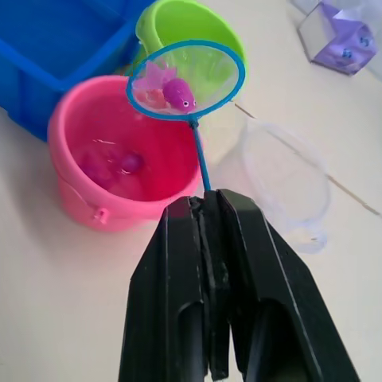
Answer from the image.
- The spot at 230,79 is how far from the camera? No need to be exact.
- 198 mm.
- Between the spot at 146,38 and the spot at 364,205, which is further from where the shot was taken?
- The spot at 364,205.
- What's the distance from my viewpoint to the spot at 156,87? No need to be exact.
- 198 mm.
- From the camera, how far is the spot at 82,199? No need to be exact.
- 203 mm.
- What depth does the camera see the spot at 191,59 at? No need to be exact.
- 196 mm.
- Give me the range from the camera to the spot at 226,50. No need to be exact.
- 194 mm.
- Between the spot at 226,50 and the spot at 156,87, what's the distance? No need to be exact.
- 49 mm.
